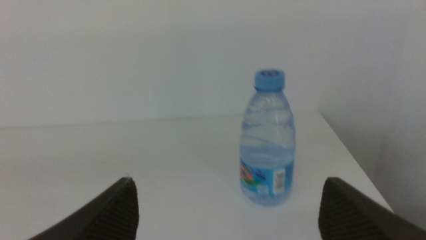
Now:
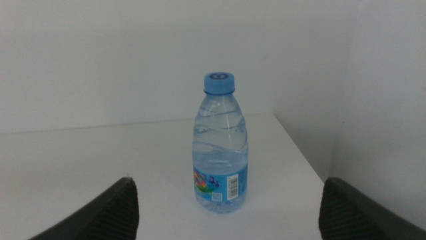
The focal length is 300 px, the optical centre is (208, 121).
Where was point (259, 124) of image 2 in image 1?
[305, 121]
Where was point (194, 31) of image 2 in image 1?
[242, 28]
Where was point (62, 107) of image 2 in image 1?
[118, 100]
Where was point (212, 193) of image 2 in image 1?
[258, 186]
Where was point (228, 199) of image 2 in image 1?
[274, 192]
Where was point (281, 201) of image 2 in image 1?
hidden
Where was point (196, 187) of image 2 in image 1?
[242, 179]
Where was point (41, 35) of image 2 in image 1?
[101, 34]
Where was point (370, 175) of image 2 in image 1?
[422, 177]
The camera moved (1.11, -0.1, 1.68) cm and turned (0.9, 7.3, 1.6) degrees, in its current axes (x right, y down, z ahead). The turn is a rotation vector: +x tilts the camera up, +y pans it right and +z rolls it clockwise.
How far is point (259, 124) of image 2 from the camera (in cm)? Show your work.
Same point in image 1: (305, 121)
Lens distortion: small
Without the rotation = (305, 121) rotated by (-0.9, -7.3, -1.6) degrees = (264, 124)
Shift in x = 264 − 259 = 5 px, too small to triangulate
Estimated depth ≈ 57.2 cm
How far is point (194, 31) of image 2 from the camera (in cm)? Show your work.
Same point in image 1: (242, 28)
Lens distortion: small
Without the rotation = (242, 28) rotated by (-0.9, -7.3, -1.6) degrees = (201, 33)
Shift in x = 201 − 194 = 7 px, too small to triangulate
Estimated depth ≈ 51.2 cm
